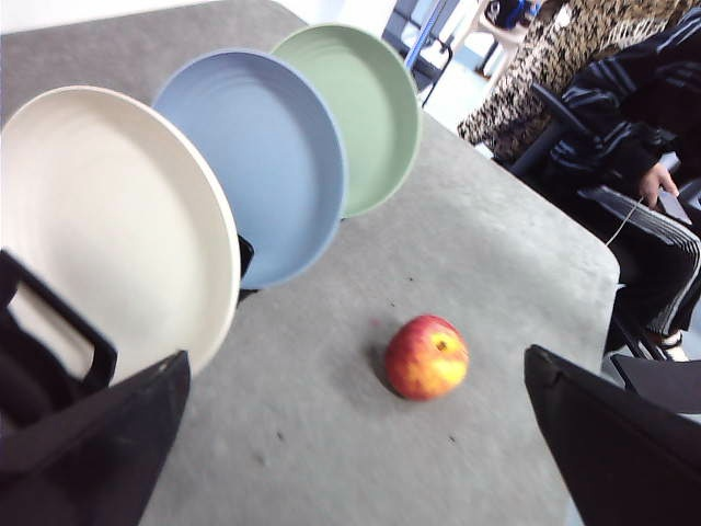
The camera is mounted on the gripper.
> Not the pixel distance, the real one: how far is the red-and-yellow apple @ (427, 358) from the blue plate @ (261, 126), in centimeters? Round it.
About 25 cm apart.
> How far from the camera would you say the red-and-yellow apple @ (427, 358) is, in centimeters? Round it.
It's 44 cm away.
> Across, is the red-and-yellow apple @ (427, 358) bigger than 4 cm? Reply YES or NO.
YES.
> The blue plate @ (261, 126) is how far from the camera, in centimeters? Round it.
It's roughly 44 cm from the lens.
